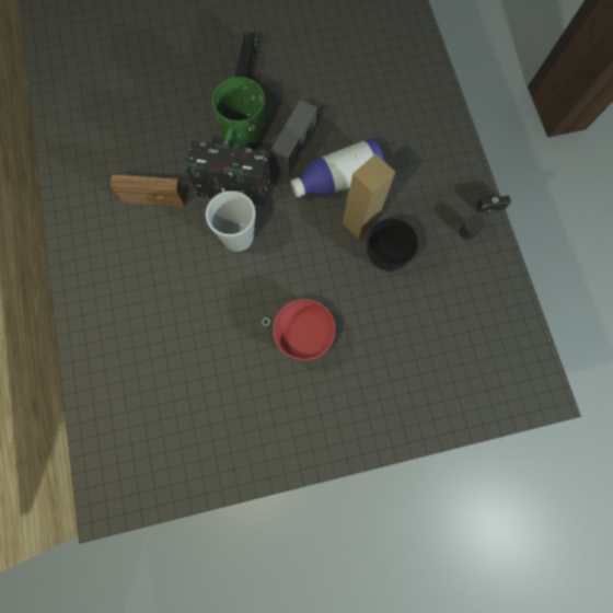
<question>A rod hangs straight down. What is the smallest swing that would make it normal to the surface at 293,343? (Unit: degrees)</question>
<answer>1</answer>
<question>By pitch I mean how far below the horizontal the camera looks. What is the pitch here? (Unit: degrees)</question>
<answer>76</answer>
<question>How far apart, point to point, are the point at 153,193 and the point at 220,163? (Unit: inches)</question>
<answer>5.2</answer>
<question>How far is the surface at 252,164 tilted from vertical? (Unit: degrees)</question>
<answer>90</answer>
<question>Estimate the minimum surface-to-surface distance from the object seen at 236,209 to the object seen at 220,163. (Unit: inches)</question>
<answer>1.0</answer>
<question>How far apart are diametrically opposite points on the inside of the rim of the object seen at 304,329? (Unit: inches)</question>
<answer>3.7</answer>
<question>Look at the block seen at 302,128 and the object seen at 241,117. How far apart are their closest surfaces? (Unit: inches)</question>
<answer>1.5</answer>
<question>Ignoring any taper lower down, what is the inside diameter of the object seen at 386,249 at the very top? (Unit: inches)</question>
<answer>3.1</answer>
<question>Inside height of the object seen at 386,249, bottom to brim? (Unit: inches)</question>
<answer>2.2</answer>
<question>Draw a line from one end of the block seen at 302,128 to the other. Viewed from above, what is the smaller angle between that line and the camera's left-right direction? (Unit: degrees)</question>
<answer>64</answer>
